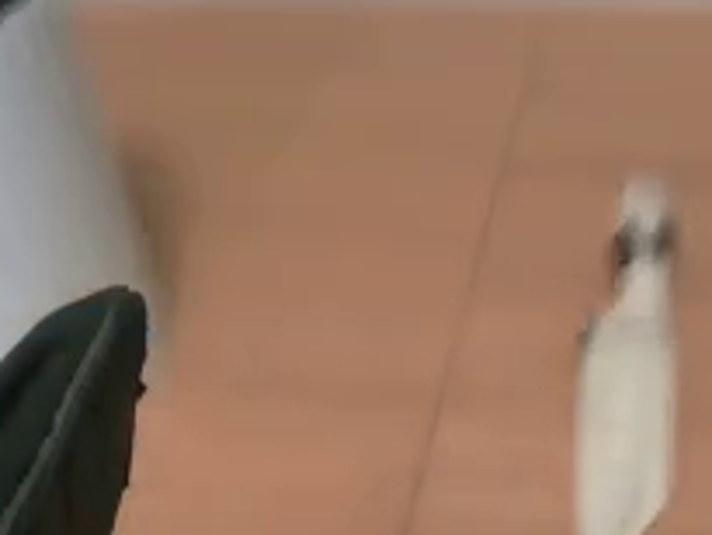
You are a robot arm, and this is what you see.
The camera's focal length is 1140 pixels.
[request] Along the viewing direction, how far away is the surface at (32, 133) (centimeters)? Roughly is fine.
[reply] 46 centimeters
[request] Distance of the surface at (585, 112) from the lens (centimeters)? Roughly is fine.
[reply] 71 centimeters
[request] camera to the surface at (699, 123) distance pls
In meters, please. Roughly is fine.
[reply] 0.69 meters
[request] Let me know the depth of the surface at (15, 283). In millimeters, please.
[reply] 466 millimeters
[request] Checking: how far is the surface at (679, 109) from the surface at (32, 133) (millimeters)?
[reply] 407 millimeters
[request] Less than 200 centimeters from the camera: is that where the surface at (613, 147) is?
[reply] yes
